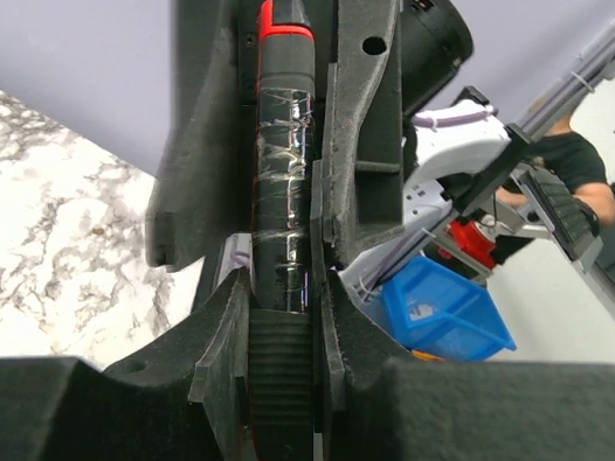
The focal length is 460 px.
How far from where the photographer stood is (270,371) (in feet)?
0.373

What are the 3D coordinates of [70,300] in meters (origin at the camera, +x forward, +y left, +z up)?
(0.496, 0.257, -0.076)

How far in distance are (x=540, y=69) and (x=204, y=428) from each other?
758 mm

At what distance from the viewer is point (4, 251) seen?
1.595 feet

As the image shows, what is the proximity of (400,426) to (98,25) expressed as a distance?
74.4cm

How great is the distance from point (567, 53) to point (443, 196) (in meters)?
0.355

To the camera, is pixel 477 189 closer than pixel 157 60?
Yes

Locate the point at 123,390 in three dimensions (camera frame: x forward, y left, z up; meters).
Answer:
(0.042, 0.017, -0.015)

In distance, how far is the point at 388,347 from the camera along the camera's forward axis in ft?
0.272

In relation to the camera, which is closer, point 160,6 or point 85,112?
point 160,6

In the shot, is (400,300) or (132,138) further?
(400,300)

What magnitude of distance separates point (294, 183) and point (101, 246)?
0.521m

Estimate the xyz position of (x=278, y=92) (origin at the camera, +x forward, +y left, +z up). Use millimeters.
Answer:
(128, 8, 39)

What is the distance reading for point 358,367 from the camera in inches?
2.86

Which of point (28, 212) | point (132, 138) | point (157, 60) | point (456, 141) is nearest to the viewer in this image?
point (456, 141)

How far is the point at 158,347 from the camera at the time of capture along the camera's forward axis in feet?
0.272

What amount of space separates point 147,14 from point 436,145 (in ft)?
1.569

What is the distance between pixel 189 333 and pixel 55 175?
61.4cm

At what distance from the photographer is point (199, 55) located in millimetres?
147

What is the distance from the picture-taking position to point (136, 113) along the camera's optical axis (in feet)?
2.333

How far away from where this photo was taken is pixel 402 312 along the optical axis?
83.4 cm

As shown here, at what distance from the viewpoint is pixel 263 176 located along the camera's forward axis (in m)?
0.124

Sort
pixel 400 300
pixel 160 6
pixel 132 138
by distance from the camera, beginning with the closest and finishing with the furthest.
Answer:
pixel 160 6, pixel 132 138, pixel 400 300
